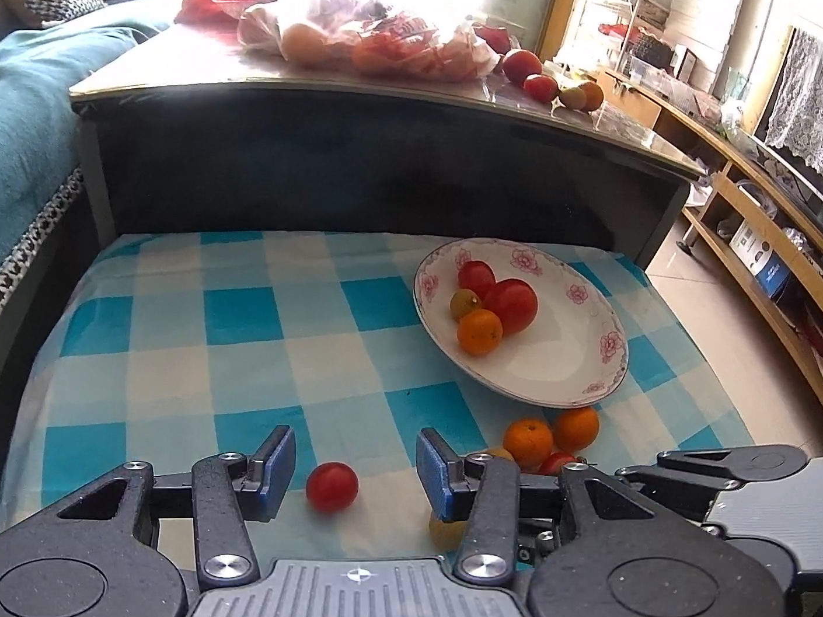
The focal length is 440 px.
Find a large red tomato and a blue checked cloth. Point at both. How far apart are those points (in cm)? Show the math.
Large red tomato: at (510, 299), depth ≈ 30.7 cm
Blue checked cloth: at (185, 346), depth ≈ 28.1 cm
Offset in the image plane ≈ 23.1 cm
Depth offset = 30.7 − 28.1 = 2.6 cm
Total distance = √(offset in the image plane² + depth offset²) = √(23.1² + 2.6²) = 23.2 cm
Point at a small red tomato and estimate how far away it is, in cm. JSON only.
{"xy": [331, 488], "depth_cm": 21.4}
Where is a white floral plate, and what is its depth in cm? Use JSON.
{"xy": [568, 359], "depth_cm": 32.0}
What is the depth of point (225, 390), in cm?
26.4
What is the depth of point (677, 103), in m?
1.064
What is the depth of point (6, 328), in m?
0.241
